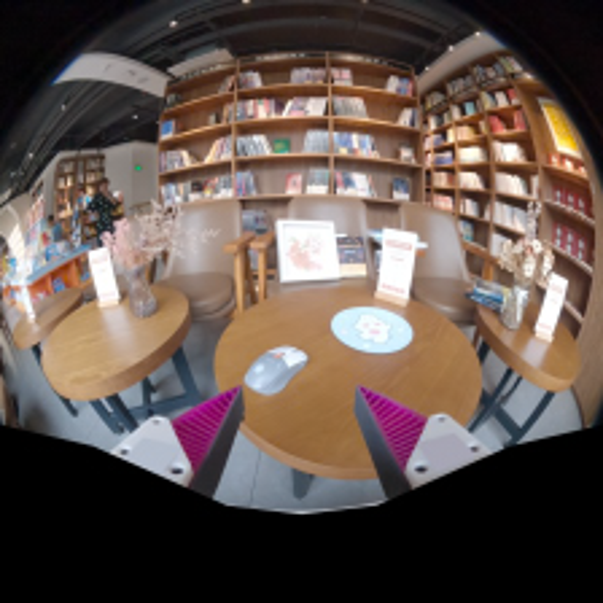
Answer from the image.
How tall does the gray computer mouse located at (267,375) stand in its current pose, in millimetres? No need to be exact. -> 37 mm
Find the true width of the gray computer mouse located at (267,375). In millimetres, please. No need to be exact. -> 60 mm
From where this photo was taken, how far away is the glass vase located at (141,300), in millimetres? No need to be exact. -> 555 mm
